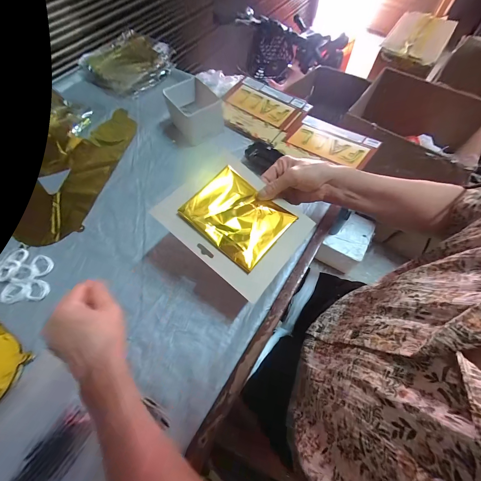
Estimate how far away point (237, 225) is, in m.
0.326
